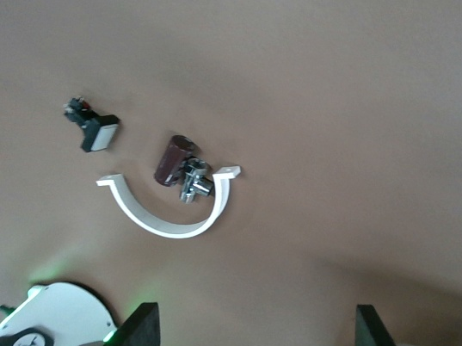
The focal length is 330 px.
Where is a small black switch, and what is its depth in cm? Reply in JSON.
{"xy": [93, 128], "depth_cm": 39.9}
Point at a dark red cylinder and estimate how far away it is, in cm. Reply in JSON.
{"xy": [175, 157], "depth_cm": 39.6}
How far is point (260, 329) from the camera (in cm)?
52.4
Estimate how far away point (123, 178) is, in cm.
45.5
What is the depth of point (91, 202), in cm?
48.8
